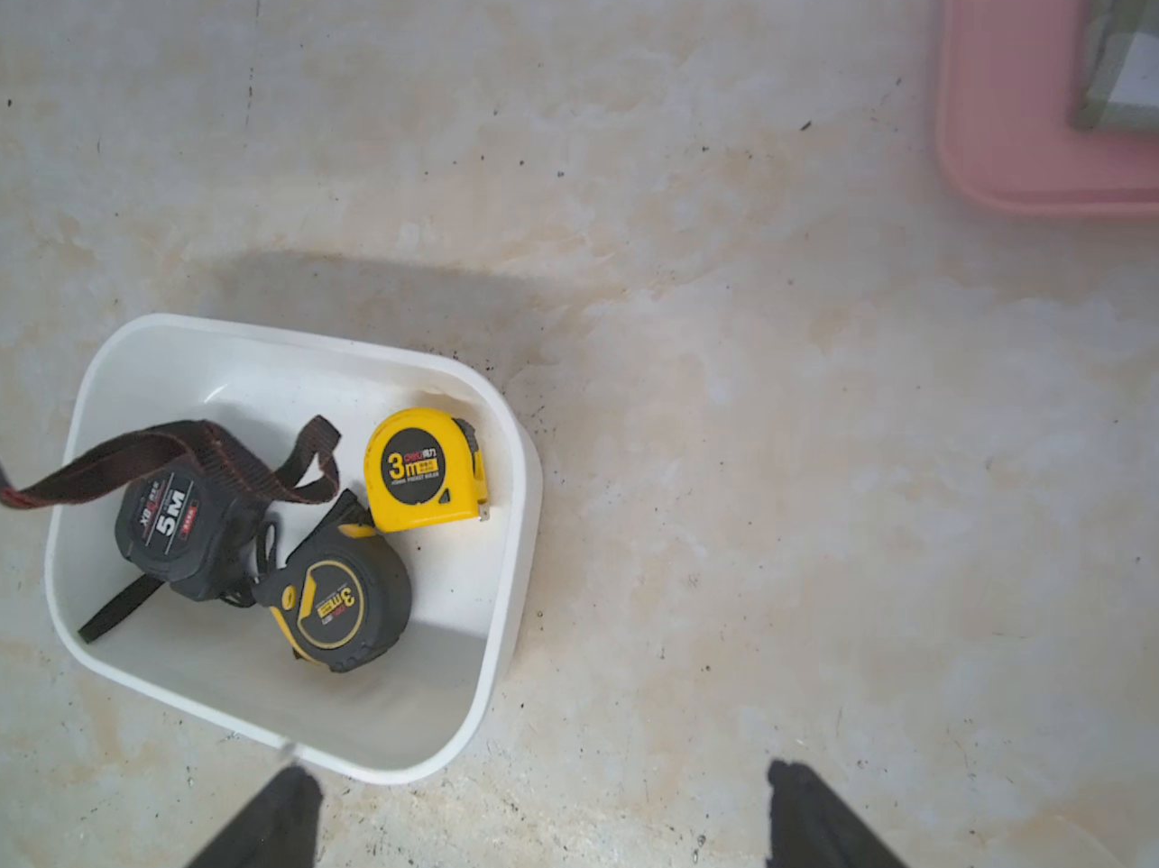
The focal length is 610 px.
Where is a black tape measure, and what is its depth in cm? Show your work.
Location: (339, 595)
Edge pixels: (303, 541), (381, 654)
Size in the image = √((381 - 303)² + (654 - 541)²) = 137 px
Actual size ≈ 6.3 cm
Distance from the camera = focal length · actual size / size in the image = 610 · 6.3 / 137 = 28.1 cm
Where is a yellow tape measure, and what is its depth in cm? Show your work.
Location: (424, 452)
Edge pixels: (364, 476), (482, 458)
Size in the image = √((482 - 364)² + (476 - 458)²) = 119 px
Actual size ≈ 5.8 cm
Distance from the camera = focal length · actual size / size in the image = 610 · 5.8 / 119 = 29.7 cm
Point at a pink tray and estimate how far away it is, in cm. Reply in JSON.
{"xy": [1013, 152], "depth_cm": 24.8}
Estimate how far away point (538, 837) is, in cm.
28.7
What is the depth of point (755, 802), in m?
0.26
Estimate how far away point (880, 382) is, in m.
0.26
